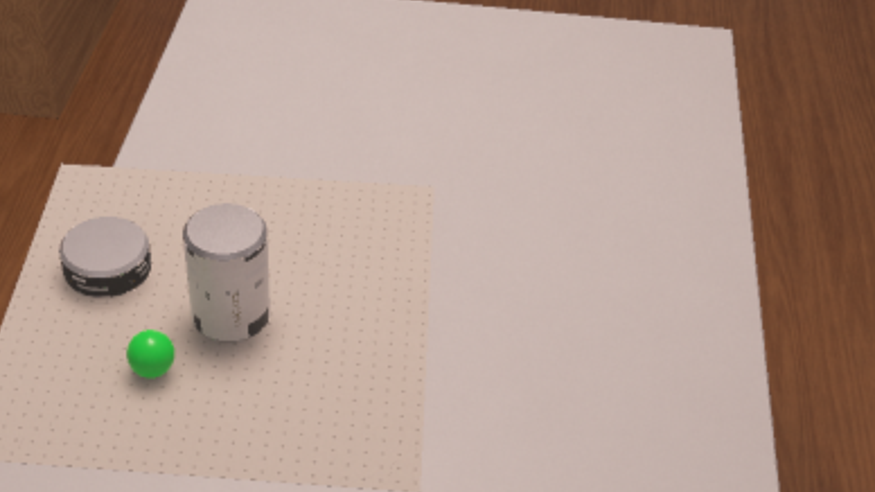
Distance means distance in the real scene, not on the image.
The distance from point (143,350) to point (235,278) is 10.2 cm.
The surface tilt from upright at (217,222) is 90°.
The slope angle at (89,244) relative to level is 0°.
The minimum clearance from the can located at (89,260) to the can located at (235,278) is 5.8 cm.
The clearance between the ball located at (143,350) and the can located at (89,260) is 7.8 cm.
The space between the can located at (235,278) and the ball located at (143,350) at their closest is 3.7 cm.
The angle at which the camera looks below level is 42°.
